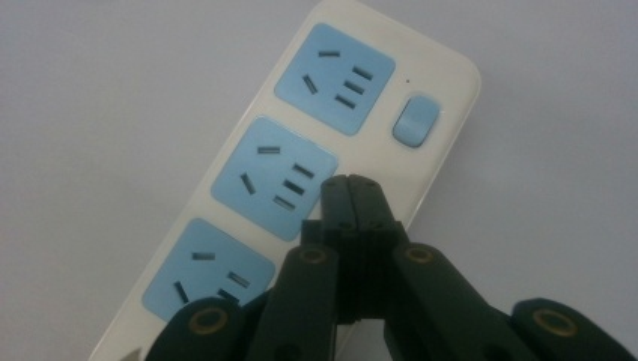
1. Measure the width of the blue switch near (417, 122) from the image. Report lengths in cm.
About 1.1cm.
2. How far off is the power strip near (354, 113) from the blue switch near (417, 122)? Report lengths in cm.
About 2.2cm.
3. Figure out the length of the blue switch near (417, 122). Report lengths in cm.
About 1.9cm.
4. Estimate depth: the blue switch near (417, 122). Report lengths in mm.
About 113mm.
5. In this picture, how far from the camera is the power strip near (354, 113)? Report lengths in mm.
About 115mm.
